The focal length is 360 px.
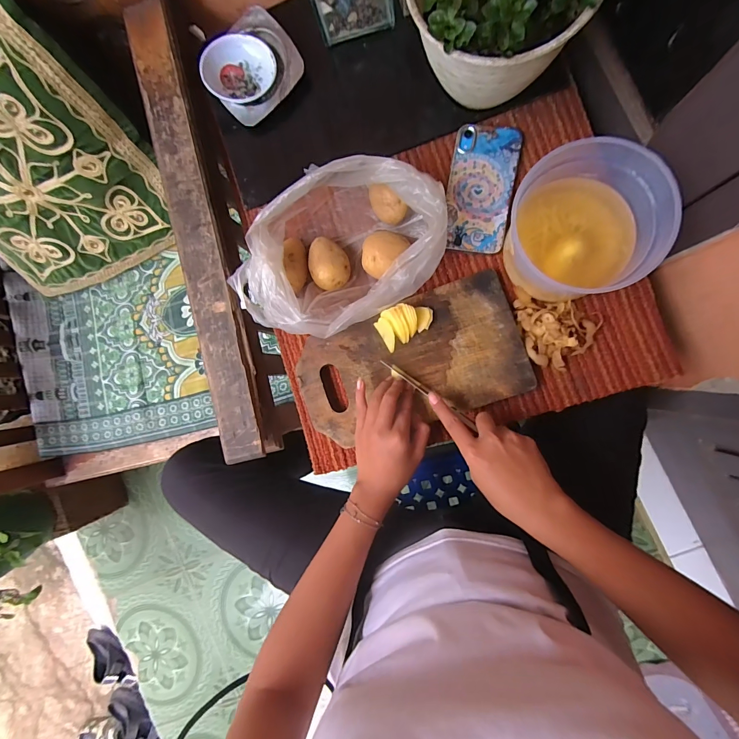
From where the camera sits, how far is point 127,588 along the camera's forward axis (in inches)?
43.28

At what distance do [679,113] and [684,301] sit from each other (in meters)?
0.203

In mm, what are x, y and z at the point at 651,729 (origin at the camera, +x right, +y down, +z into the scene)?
(137, 175, 176)

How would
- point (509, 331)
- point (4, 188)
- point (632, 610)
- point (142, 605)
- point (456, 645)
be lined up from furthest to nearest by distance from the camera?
point (142, 605), point (4, 188), point (509, 331), point (632, 610), point (456, 645)

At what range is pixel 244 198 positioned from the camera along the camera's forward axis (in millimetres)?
497

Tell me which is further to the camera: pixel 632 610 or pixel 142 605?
pixel 142 605

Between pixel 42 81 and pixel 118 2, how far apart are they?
0.482 ft

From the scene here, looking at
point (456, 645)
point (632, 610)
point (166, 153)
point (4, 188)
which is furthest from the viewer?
point (4, 188)

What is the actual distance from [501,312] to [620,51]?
31.5 centimetres

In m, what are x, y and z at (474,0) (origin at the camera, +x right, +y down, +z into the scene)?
(0.088, -0.310, 0.304)

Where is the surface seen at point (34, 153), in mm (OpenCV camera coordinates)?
(-495, -319, 533)

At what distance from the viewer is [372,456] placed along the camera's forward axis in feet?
1.317

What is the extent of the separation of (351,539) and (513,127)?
20.37 inches

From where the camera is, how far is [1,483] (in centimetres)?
76.8

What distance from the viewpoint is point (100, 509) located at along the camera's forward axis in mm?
959

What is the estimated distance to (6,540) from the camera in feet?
2.318

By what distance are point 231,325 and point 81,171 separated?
15.68 inches

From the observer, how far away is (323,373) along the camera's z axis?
1.529 ft

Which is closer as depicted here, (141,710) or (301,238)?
(301,238)

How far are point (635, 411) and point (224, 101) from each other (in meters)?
0.676

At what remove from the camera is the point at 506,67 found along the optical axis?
33.2 cm

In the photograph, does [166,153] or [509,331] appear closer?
[509,331]

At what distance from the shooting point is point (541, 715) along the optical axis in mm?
184
